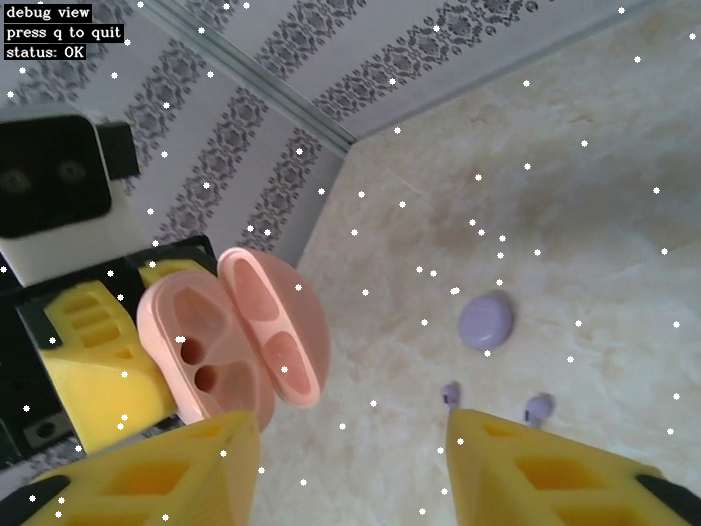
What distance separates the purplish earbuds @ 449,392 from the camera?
14.8 inches.
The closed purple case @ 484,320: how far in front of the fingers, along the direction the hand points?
9.6 inches.
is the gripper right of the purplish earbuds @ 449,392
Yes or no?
No.
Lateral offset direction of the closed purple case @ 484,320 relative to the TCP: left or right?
Right.
